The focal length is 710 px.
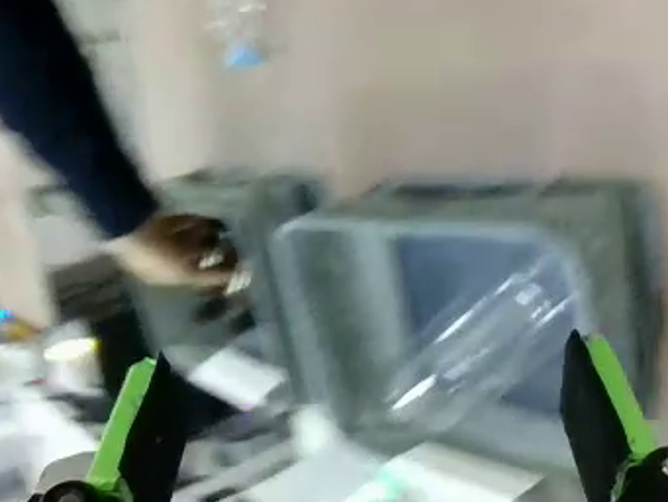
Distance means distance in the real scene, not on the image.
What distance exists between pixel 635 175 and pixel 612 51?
0.08 m

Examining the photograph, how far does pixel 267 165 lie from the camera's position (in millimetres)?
778

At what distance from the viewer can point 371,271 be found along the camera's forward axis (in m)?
0.64

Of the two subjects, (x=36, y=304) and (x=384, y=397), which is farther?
(x=36, y=304)

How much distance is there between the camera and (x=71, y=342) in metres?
1.76

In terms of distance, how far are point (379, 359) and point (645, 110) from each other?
0.34 m

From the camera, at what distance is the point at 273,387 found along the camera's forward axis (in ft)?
2.47

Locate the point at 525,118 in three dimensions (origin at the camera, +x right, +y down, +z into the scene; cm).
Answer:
(14.1, -9.6, 50.7)

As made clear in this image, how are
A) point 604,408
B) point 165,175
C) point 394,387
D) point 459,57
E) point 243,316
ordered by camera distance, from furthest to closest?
point 165,175 → point 243,316 → point 394,387 → point 459,57 → point 604,408

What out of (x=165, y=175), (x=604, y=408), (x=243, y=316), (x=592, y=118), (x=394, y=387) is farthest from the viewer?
(x=165, y=175)

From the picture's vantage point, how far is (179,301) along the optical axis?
3.005ft

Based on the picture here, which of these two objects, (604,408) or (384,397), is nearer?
(604,408)

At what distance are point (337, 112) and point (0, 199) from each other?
4.864 feet

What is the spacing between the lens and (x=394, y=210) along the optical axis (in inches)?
20.51

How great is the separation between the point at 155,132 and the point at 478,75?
57.2 centimetres

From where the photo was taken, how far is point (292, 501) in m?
0.92

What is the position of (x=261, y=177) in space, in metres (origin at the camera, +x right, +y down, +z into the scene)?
(-0.077, -0.078, 0.756)

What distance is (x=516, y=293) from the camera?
55.0 centimetres

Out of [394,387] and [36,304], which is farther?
[36,304]

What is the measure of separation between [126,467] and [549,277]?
17.81 inches

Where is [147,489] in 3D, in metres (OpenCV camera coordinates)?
(-0.033, 0.043, 0.121)

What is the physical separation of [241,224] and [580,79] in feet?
1.07

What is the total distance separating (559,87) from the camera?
0.48 metres
